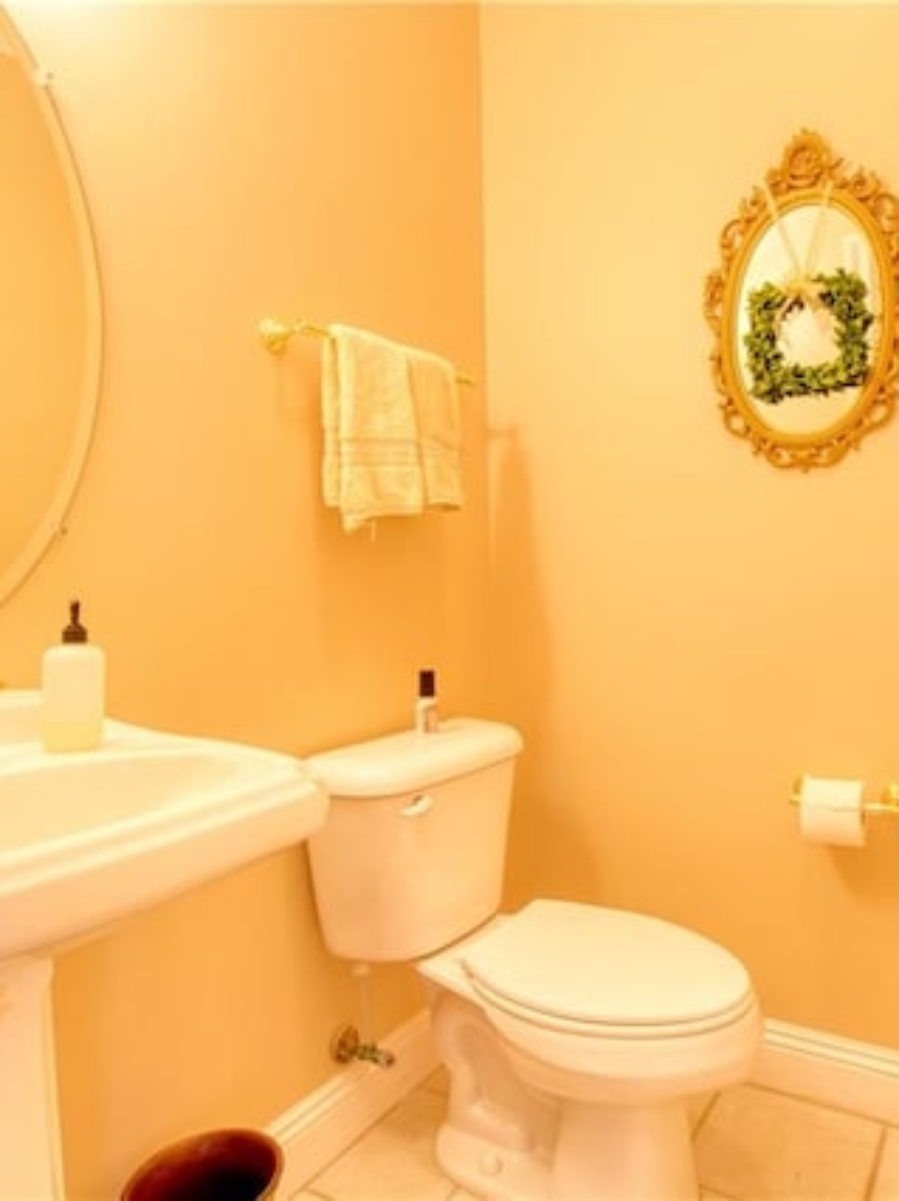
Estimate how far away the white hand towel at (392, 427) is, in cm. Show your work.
Opposite edges: (354, 326), (354, 531)
Actual span ~ 34.7 cm
Apparent span = 531 - 326 = 205 px
Focal length ~ 810 px
Depth = focal length * actual span / apparent span = 810 * 34.7 / 205 = 137.1 cm
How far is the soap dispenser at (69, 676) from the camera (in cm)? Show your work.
Opposite edges: (74, 599), (73, 752)
Actual span ~ 17.5 cm
Apparent span = sqrt((74 - 73)**2 + (752 - 599)**2) = 153 px
Depth = focal length * actual span / apparent span = 810 * 17.5 / 153 = 92.6 cm
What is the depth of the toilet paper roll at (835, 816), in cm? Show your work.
Opposite edges: (830, 777), (830, 846)
Actual span ~ 11.9 cm
Apparent span = 846 - 777 = 69 px
Depth = focal length * actual span / apparent span = 810 * 11.9 / 69 = 139.7 cm
